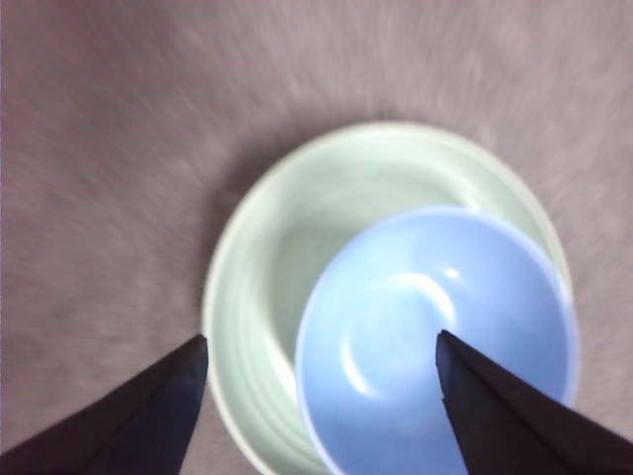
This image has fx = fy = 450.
Point to a bowl, then give the depth in cm.
(x=414, y=297), 25.4 cm
What depth does the camera see the surface at (x=417, y=258) at?
25.4 cm.
Can you measure the surface at (x=76, y=122) to the surface at (x=97, y=17)?
My estimate is 5.4 cm.
